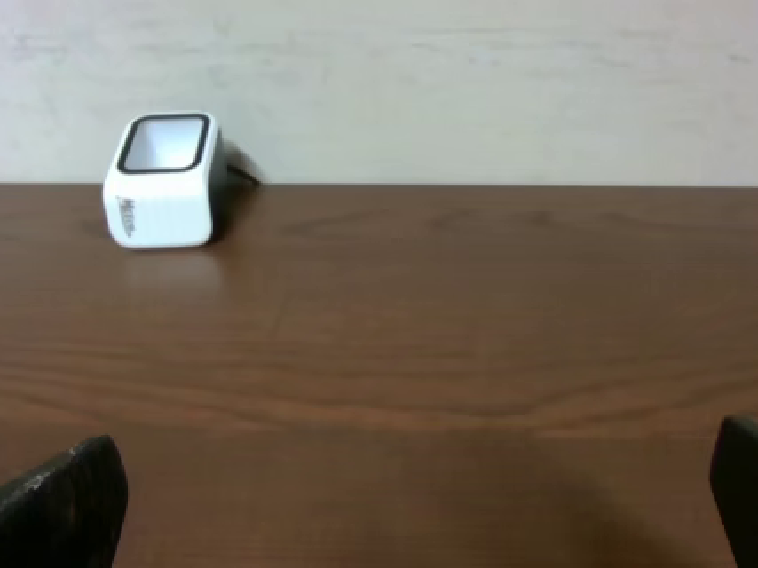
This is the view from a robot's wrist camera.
For the white barcode scanner, the width is 9 cm.
